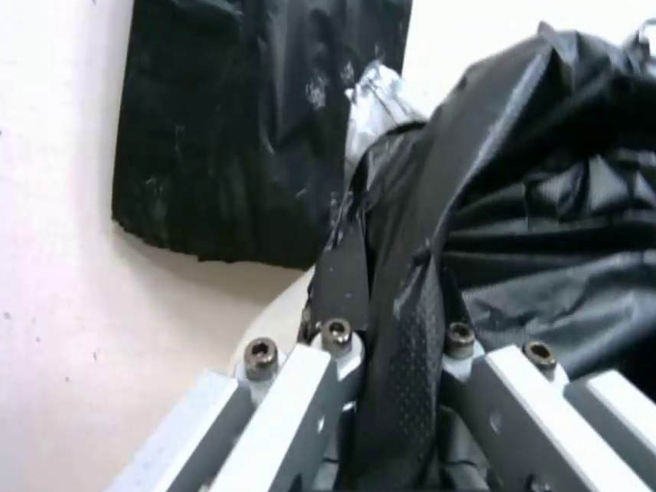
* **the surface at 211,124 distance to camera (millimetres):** 388
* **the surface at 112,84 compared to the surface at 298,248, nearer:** surface at 112,84
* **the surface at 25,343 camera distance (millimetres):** 395
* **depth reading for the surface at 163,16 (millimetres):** 357
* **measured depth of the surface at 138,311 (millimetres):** 441
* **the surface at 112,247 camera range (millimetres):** 413
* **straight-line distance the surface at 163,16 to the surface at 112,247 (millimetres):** 188
